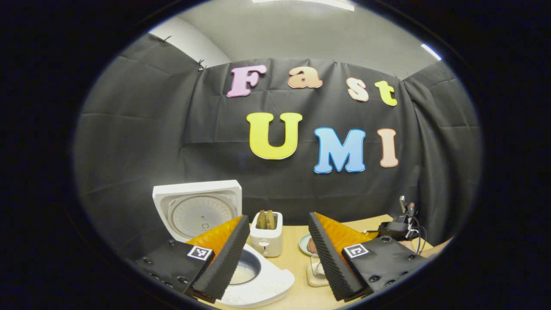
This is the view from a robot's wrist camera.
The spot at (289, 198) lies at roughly 82.1cm from the camera.
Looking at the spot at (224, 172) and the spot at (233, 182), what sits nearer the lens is the spot at (233, 182).
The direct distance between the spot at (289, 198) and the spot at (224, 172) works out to 45.6cm.
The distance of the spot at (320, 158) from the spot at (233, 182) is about 57.0cm.
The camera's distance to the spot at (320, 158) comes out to 79.2cm.
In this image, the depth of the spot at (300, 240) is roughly 55.6cm.
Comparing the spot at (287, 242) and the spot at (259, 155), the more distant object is the spot at (259, 155).
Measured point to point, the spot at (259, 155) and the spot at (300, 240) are 58.8cm apart.
